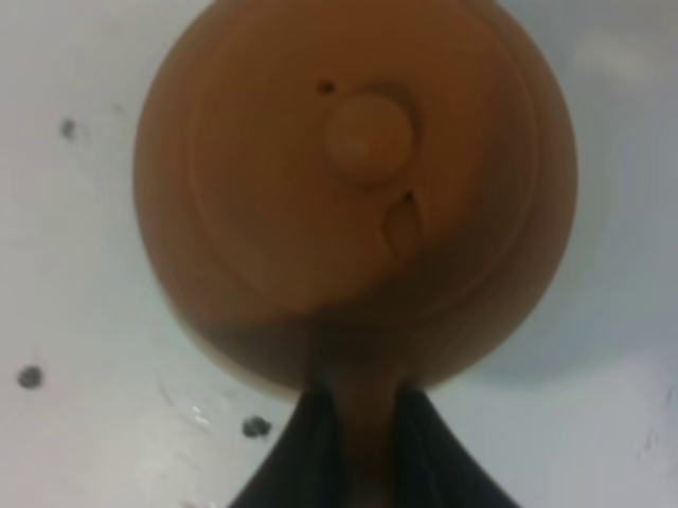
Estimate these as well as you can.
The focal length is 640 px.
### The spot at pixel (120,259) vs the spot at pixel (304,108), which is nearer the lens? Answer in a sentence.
Between the spot at pixel (120,259) and the spot at pixel (304,108), the one more in the foreground is the spot at pixel (304,108).

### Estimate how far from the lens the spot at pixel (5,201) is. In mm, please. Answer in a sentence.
The distance between the lens and the spot at pixel (5,201) is 180 mm.

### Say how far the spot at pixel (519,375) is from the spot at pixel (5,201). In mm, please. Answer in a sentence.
The Euclidean distance from the spot at pixel (519,375) to the spot at pixel (5,201) measures 152 mm.

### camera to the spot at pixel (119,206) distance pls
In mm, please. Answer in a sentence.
Seen from the camera, the spot at pixel (119,206) lies at a depth of 181 mm.

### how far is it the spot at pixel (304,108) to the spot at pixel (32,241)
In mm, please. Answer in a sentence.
The Euclidean distance from the spot at pixel (304,108) to the spot at pixel (32,241) measures 89 mm.

